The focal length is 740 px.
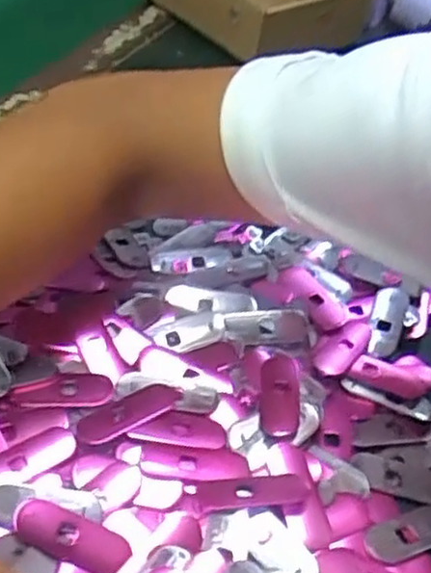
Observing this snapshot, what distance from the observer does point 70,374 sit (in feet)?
1.165

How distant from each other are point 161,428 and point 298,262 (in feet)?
0.494

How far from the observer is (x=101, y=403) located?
34.5 centimetres

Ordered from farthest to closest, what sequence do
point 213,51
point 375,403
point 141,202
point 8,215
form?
1. point 213,51
2. point 375,403
3. point 141,202
4. point 8,215

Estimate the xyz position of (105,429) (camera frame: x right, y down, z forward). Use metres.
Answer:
(-0.050, 0.065, 0.334)

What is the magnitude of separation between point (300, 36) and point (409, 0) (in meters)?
0.157

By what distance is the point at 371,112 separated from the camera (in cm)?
29.2

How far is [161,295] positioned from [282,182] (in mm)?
121

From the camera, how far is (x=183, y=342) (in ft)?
1.257

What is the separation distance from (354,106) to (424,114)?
0.088 feet

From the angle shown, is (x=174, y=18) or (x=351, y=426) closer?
(x=351, y=426)

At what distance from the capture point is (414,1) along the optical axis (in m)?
0.750

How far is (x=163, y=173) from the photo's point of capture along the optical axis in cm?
33.4

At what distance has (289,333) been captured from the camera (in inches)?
15.65

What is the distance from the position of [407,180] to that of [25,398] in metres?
0.195

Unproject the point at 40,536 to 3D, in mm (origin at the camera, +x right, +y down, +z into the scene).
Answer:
(-71, 102, 291)

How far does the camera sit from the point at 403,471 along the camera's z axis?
35.5 cm

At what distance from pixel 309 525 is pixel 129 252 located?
0.193 meters

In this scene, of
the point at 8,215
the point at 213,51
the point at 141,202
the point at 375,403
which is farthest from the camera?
the point at 213,51

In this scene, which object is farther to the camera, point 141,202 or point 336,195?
point 141,202

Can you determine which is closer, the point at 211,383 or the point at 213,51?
the point at 211,383

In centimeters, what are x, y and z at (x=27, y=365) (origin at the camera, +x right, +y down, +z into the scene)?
(-9.1, 3.8, 35.3)

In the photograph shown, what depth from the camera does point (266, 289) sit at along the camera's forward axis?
425mm
